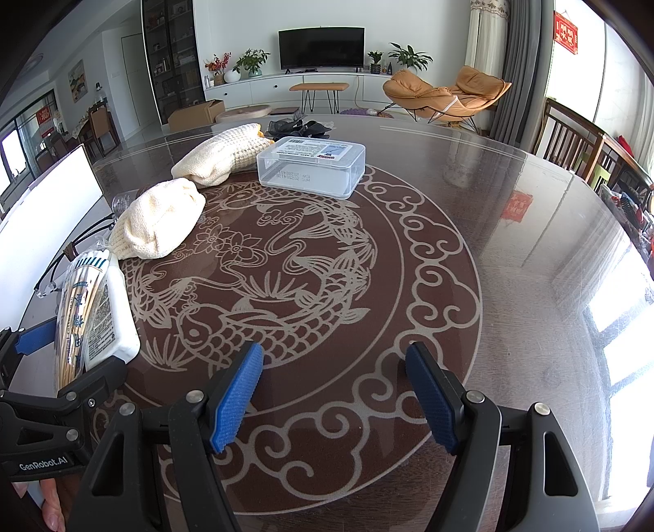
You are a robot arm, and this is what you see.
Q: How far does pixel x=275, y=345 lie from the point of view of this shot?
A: 127 millimetres.
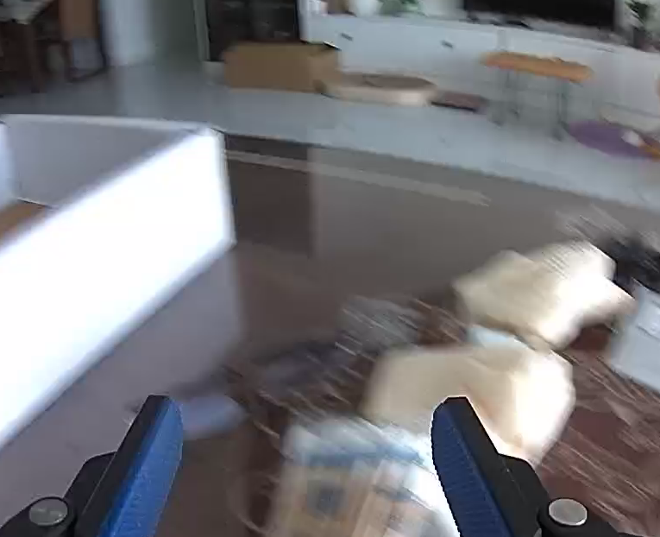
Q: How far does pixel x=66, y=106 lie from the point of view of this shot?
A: 3142 millimetres.
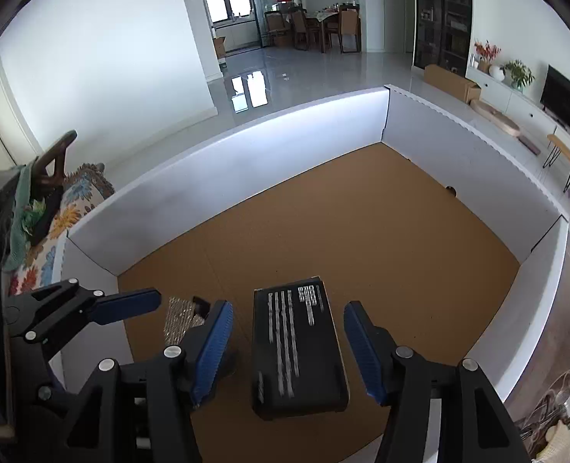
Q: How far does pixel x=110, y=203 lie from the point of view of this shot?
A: 178 millimetres.
